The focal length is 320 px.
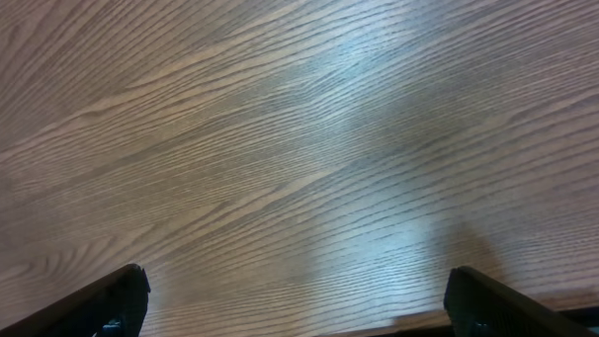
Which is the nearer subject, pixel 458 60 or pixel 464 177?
pixel 458 60

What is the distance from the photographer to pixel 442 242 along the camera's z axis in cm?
32.6

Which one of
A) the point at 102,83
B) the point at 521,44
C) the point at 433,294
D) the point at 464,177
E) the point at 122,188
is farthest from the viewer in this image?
the point at 122,188

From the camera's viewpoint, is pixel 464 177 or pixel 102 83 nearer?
pixel 464 177

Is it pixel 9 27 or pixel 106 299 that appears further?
pixel 9 27

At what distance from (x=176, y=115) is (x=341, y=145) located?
0.618 feet

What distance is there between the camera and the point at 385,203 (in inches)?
12.97

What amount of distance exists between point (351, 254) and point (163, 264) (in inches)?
9.82

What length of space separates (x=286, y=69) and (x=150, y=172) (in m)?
0.21

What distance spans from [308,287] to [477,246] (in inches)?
7.37

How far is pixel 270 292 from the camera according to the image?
394 mm

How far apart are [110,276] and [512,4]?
1.072 ft

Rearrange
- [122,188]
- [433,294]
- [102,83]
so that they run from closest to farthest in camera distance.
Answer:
[433,294] → [102,83] → [122,188]

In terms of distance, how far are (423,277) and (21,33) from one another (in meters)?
0.55

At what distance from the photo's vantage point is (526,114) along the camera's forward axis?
278 mm

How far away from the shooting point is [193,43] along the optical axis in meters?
0.33

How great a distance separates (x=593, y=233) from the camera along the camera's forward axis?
0.29 m

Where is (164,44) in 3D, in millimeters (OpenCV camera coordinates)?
(-145, -133, 341)

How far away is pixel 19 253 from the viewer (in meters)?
0.49

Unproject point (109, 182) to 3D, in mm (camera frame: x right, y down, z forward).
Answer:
(-245, 18, 409)

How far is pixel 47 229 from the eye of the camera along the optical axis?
0.46m

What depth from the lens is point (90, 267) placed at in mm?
459

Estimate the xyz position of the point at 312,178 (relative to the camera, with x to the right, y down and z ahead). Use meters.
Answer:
(0.014, 0.010, 0.341)
